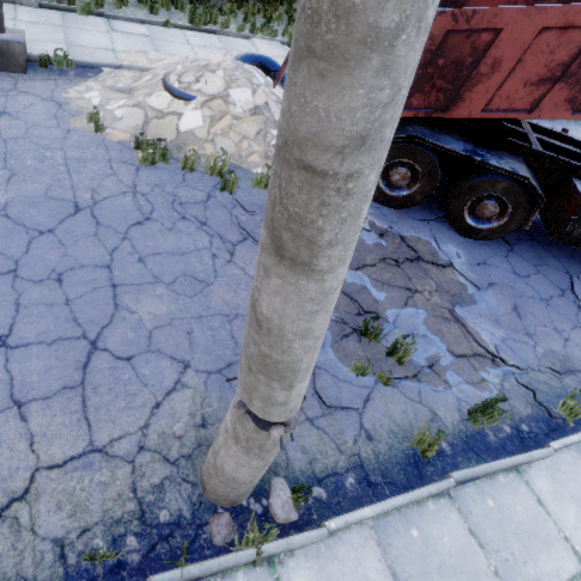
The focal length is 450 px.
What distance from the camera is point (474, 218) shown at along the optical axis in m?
8.18

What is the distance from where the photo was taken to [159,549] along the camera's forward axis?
369 centimetres

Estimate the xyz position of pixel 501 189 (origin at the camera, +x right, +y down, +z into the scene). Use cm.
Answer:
(341, -170, 756)

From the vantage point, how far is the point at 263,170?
7.64 meters

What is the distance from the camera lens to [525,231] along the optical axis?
928 cm

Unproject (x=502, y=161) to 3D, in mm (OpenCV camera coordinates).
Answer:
(3405, -2135, 7451)

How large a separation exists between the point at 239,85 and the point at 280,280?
6850 mm

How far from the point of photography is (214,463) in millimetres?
3735

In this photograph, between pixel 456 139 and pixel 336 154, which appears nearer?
pixel 336 154

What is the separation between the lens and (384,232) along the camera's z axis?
770 cm

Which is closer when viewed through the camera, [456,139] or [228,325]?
[228,325]

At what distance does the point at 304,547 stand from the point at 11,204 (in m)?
5.14

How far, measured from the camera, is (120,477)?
3909 mm

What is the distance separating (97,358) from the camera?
4523 mm

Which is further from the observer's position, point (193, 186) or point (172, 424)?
point (193, 186)

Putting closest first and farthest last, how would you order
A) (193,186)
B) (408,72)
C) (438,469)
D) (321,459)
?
(408,72)
(321,459)
(438,469)
(193,186)

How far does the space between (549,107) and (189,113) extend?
18.0 ft

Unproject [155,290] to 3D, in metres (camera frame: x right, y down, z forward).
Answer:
(-1.64, -0.02, 5.32)

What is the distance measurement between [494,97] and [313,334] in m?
5.88

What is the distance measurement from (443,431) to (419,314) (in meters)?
2.04

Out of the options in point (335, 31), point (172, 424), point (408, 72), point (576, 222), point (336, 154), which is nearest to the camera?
point (335, 31)

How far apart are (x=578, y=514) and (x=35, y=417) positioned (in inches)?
218

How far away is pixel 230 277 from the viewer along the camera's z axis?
231 inches
